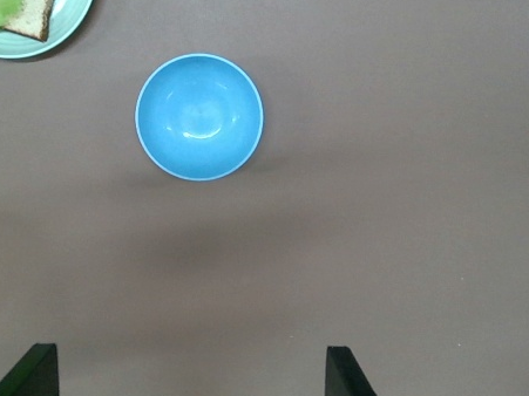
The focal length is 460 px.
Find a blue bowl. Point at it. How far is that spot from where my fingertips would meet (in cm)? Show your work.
Where the fingertips would meet: at (194, 356), depth ≈ 16.4 cm
Blue bowl: at (197, 117), depth ≈ 51.3 cm
Ahead = object depth - fingertip depth = 51.3 - 16.4 = 34.9 cm
Right of the fingertips ≈ -1.8 cm
Down from the fingertips ≈ -13.7 cm
Distance = √(ahead² + right² + down²) = √(34.9² + (-1.8)² + (-13.7)²) = 37.5 cm
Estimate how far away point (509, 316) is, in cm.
60.3
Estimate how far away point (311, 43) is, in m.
0.515
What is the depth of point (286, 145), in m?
0.542
